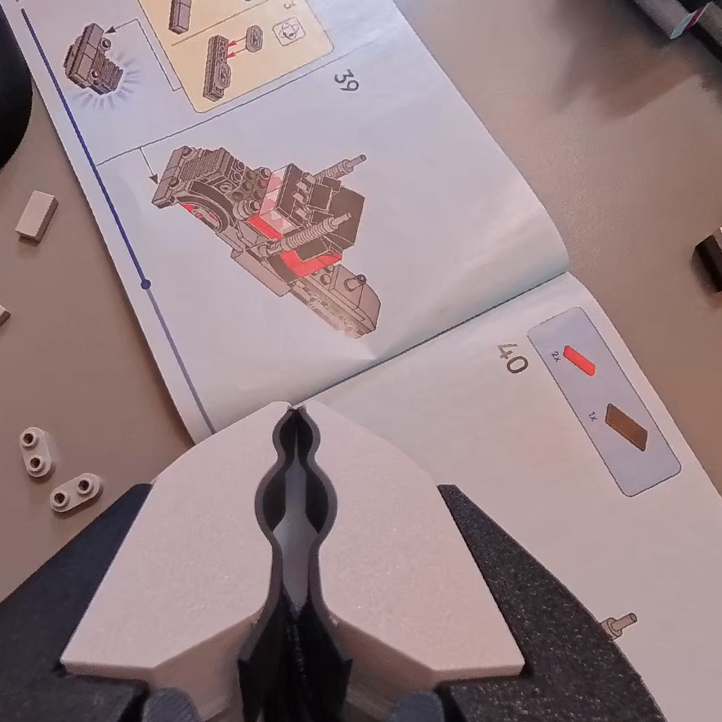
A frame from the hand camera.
whats closer to the camera the spot at (86, 649) or the open instruction booklet at (286, 209) Answer: The spot at (86, 649), by the look of it.
whats closer to the camera the spot at (415, 61) or the spot at (224, 293) Answer: The spot at (224, 293), by the look of it.
whats closer to the camera the spot at (471, 275) or the spot at (121, 23) Answer: The spot at (471, 275), by the look of it.
Quick one: depth of the spot at (588, 221) (metres)? Answer: The camera is 0.173 m from the spot at (588, 221).
distance the open instruction booklet at (286, 209) and the spot at (614, 251)
(Unit: metres) Answer: Somewhere around 0.103 m.
Could you work out the distance between the spot at (86, 649) and the spot at (224, 293) (metres)? Answer: My estimate is 0.116 m.
How far does the camera sit from the spot at (614, 251) (metres)? Answer: The camera is 0.170 m from the spot at (614, 251).
